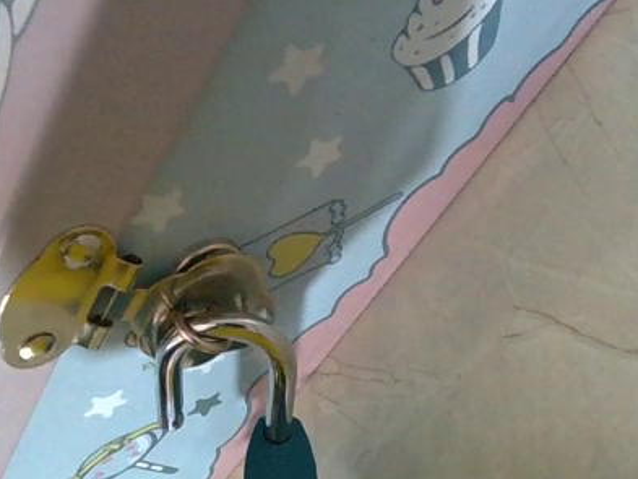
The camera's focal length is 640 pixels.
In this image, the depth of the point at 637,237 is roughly 9.4 centimeters.
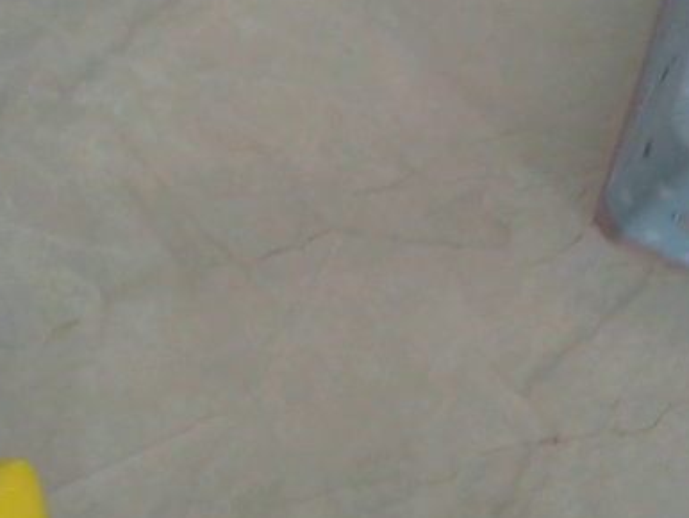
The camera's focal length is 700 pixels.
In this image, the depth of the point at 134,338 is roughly 24.1 centimeters.
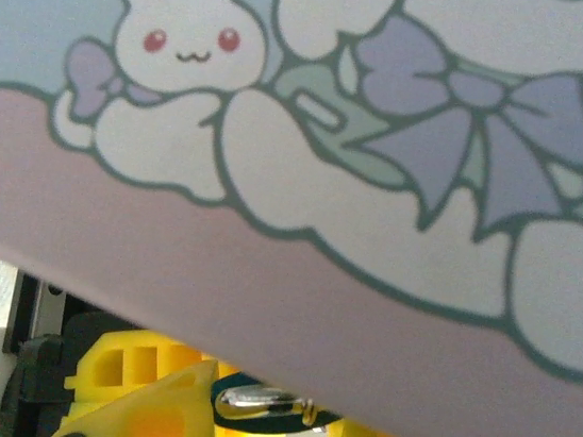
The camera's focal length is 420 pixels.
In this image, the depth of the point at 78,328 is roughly 12.6 centimeters.
